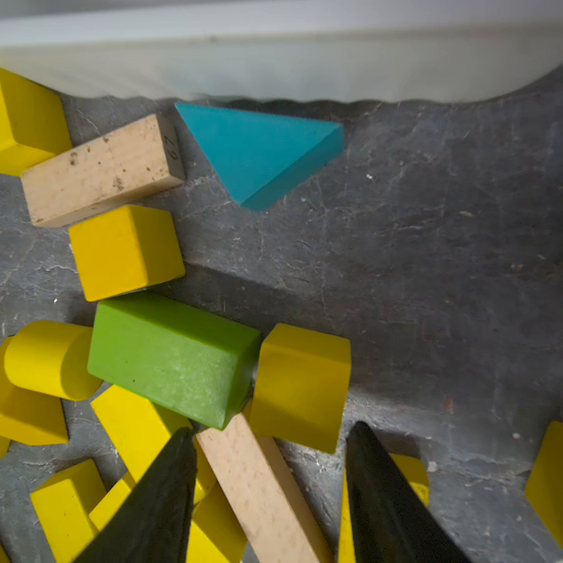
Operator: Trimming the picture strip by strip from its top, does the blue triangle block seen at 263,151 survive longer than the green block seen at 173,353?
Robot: No.
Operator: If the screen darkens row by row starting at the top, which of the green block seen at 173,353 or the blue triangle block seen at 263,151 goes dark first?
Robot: The blue triangle block.
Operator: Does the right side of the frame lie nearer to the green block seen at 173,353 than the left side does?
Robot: No.
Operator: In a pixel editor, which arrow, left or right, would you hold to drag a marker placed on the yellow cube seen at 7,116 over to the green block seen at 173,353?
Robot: Right.
